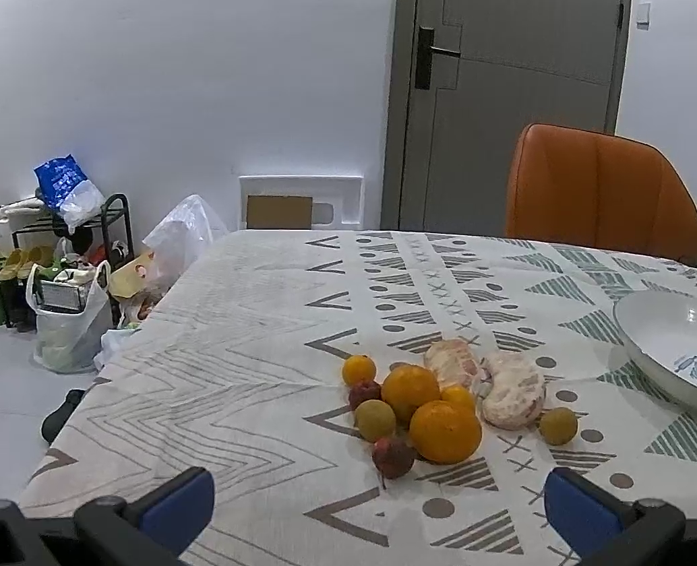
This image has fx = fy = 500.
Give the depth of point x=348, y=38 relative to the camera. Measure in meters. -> approximately 1.630 m
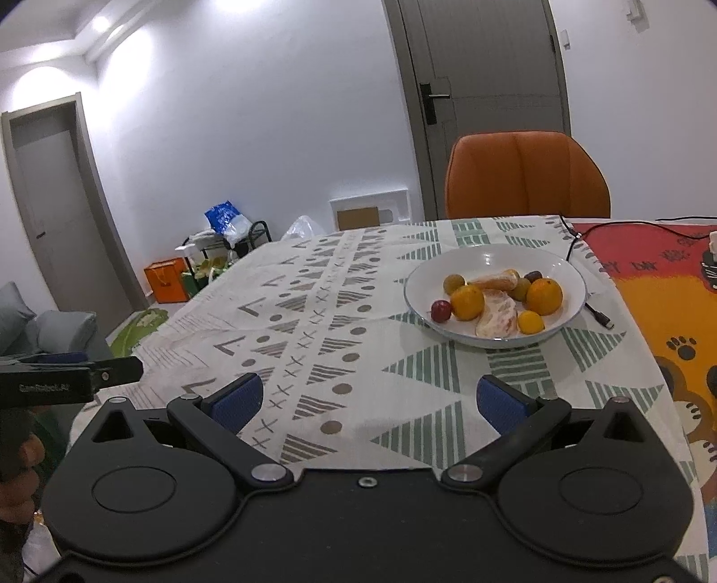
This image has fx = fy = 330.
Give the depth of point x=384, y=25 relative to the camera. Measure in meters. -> approximately 1.334 m
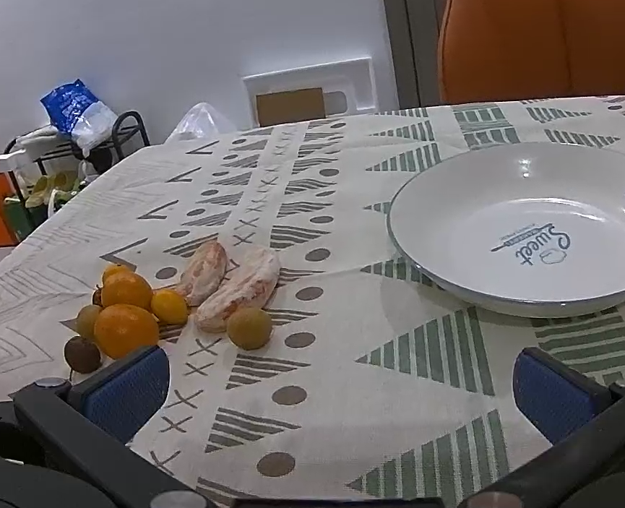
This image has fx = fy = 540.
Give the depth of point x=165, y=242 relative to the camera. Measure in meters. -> approximately 0.456 m
